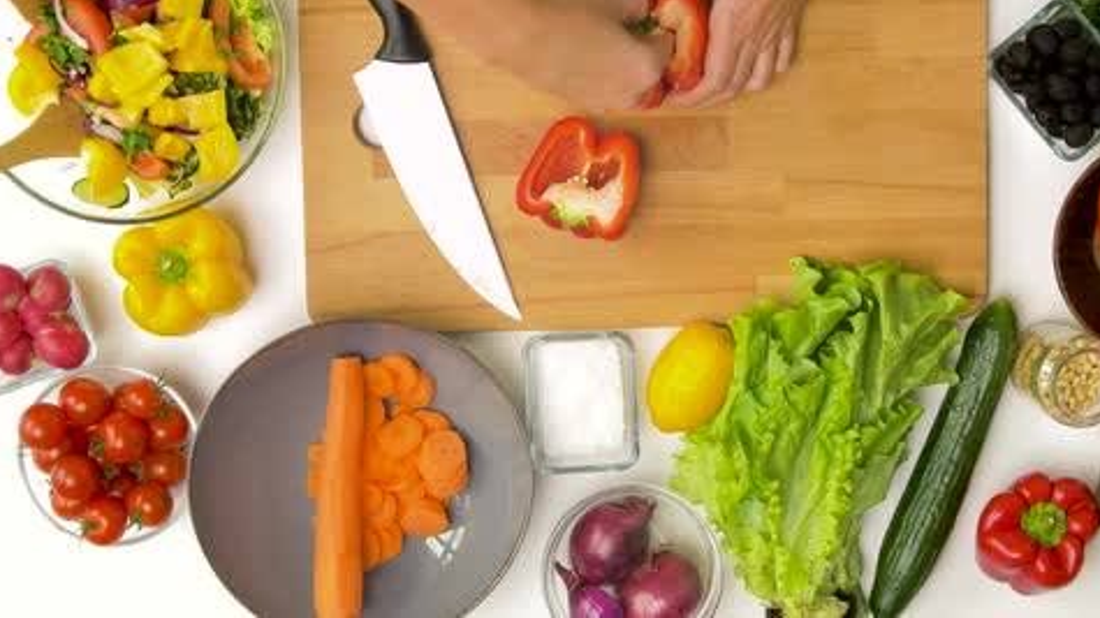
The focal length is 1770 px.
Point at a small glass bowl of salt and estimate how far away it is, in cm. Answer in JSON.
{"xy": [582, 401], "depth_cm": 116.1}
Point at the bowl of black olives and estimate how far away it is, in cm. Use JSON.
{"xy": [1066, 79], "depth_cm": 112.5}
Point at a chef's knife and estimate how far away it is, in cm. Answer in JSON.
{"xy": [429, 151], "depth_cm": 115.0}
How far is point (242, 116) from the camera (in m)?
1.119
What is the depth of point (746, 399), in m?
1.134
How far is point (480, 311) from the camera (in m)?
1.168
